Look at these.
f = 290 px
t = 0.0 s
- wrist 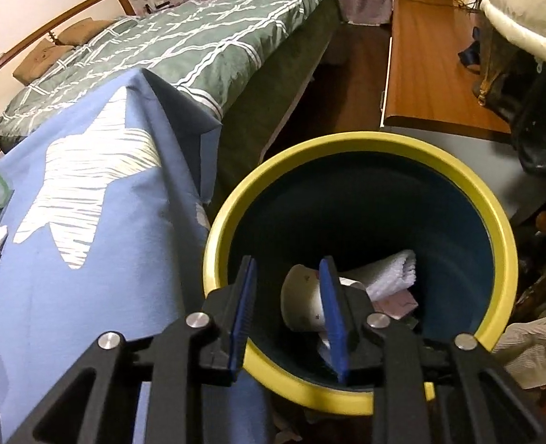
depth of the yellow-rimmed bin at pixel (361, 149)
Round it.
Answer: Roughly 25 centimeters.
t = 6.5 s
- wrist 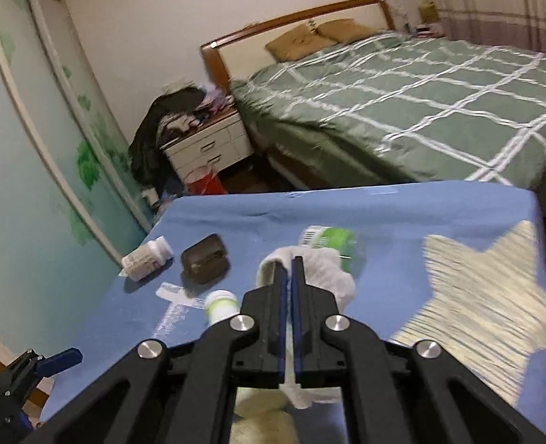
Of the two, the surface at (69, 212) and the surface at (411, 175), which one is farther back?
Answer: The surface at (69, 212).
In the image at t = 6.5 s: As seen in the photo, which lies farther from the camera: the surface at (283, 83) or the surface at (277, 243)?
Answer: The surface at (283, 83).
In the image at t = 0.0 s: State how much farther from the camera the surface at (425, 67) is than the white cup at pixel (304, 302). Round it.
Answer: Roughly 23 centimeters.
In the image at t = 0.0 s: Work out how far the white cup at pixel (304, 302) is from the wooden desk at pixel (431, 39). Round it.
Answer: Roughly 82 centimeters.
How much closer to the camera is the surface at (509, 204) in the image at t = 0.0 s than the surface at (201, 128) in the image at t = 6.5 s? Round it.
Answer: 145 centimeters.
